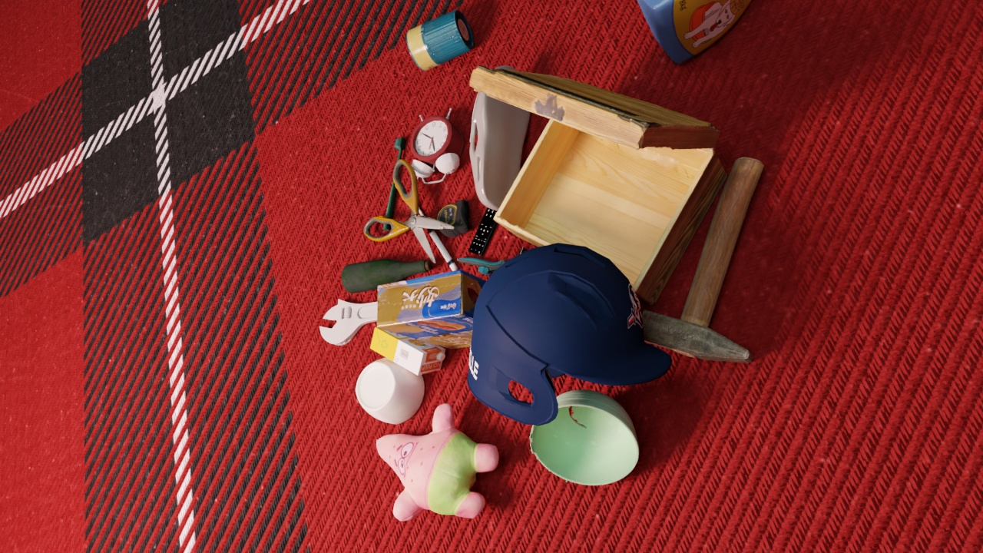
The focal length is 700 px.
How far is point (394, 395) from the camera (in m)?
1.18
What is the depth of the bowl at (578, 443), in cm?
99.7
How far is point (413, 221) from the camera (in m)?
1.27
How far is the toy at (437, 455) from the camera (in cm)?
112.0
